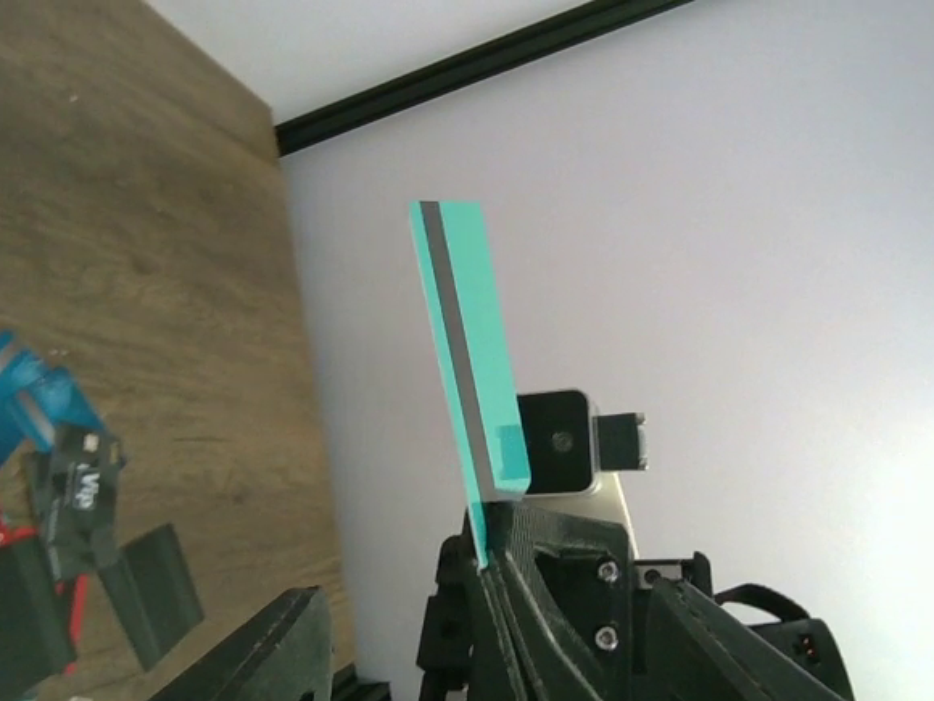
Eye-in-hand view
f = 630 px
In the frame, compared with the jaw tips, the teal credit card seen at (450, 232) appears higher.
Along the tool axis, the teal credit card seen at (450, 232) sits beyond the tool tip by 8 cm.
